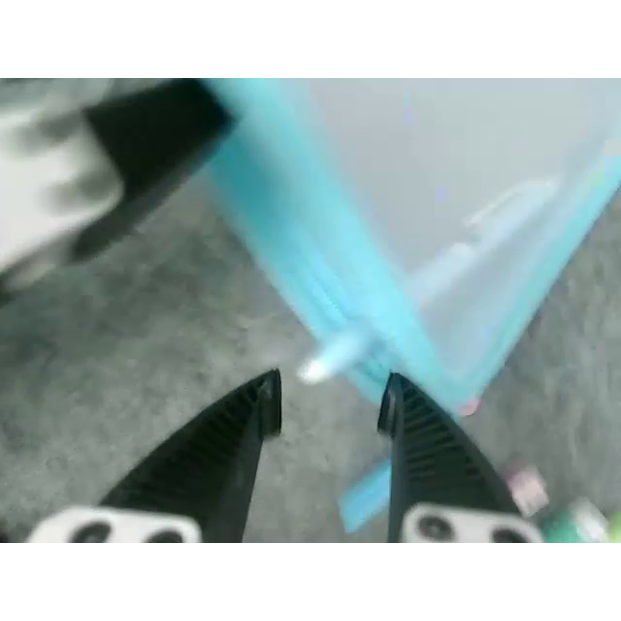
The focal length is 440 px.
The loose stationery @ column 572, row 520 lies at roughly 242 millimeters from the camera.
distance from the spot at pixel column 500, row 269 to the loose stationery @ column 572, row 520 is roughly 145 millimeters
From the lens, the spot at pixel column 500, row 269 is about 231 millimeters away.
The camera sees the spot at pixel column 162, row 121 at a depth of 100 millimeters.
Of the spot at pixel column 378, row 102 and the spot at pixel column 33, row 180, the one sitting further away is the spot at pixel column 378, row 102.
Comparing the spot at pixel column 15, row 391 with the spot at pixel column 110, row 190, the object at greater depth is the spot at pixel column 15, row 391.
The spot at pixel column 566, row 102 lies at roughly 224 millimeters from the camera.
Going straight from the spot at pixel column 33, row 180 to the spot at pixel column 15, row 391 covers 184 millimeters.
